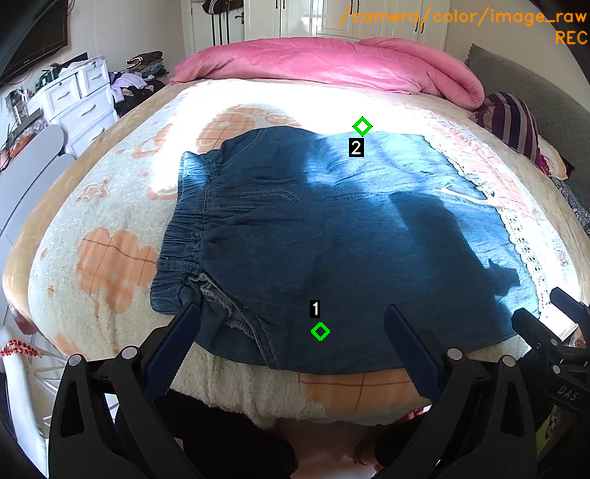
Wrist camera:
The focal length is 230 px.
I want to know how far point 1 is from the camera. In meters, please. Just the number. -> 0.160
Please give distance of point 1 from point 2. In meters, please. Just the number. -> 0.407
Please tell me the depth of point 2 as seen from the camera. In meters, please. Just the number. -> 0.404
